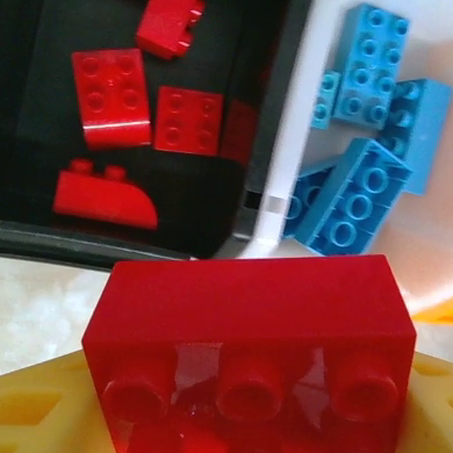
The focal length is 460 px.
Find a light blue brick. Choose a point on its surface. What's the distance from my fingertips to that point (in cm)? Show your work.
Where the fingertips would meet: pixel (256, 366), depth ~ 9.4 cm
Light blue brick: pixel (374, 34), depth ~ 24.9 cm
Forward = object depth - fingertip depth = 24.9 - 9.4 = 15.5 cm
Right of the fingertips ~ 6.6 cm
Down from the fingertips ~ -12.5 cm
Total distance = sqrt(forward**2 + right**2 + down**2) = sqrt(15.5**2 + 6.6**2 + (-12.5)**2) = 21.0 cm
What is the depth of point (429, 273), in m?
0.248
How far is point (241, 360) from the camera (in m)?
0.067
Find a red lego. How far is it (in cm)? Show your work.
Pixel: (261, 367)
Edges: (88, 365), (410, 365)
Span in pixels = 410 - 88 = 322 px
Real span ~ 4.9 cm
Distance = focal length * real span / span in pixels = 460 * 4.9 / 322 = 7.0 cm
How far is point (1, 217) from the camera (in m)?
0.195
